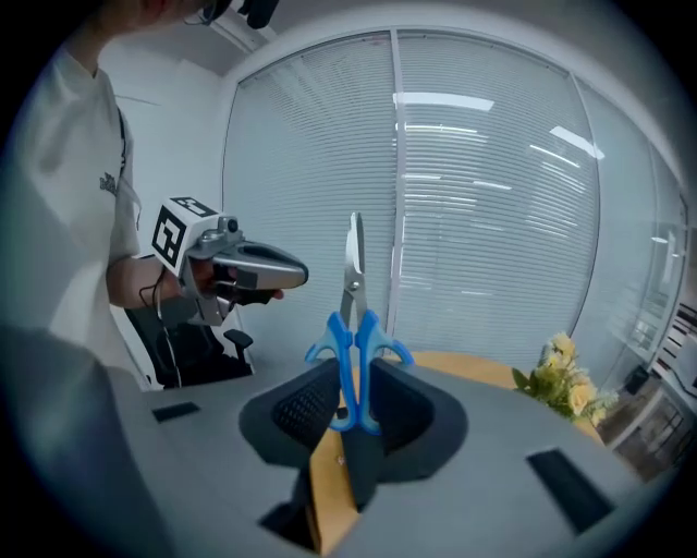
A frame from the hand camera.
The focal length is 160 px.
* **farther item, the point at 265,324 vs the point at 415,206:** point at 265,324
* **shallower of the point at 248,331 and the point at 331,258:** point at 331,258
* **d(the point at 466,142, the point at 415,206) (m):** 0.358
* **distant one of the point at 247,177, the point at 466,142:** point at 247,177
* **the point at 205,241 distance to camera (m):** 0.152
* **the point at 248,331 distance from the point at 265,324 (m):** 0.249
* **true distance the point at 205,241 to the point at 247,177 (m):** 0.936
